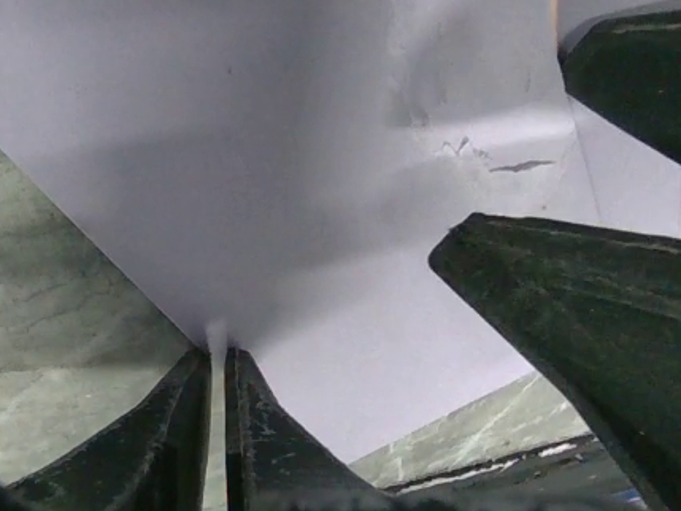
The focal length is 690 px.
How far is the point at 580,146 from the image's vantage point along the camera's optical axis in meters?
0.140

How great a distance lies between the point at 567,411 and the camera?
0.236 meters

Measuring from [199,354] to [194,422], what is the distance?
19 millimetres

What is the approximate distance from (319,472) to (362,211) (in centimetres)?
6.0

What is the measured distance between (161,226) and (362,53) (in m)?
0.044

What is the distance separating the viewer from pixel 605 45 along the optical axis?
11.9cm

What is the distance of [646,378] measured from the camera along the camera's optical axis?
0.294 feet

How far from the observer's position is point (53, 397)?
138 mm

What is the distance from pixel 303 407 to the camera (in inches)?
6.76

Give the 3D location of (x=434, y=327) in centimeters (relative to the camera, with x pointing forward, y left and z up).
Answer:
(16.7, -2.1, -1.7)

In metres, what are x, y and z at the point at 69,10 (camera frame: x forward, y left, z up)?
(0.086, 0.035, 0.032)

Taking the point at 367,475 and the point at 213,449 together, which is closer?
the point at 213,449

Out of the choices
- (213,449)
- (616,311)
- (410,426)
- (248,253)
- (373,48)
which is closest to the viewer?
(616,311)

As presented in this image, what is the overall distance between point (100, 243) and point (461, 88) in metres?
0.066

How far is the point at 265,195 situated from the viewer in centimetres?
11.9

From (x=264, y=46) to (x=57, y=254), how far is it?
0.050m

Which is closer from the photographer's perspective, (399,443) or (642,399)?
(642,399)

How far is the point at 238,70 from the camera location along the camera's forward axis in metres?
0.101

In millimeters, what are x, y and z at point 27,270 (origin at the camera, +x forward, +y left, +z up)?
(113, 54, -3)

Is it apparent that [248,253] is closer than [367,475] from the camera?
Yes

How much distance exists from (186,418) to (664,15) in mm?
98

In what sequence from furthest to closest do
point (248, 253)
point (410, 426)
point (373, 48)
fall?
point (410, 426)
point (248, 253)
point (373, 48)

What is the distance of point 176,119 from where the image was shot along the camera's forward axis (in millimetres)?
103
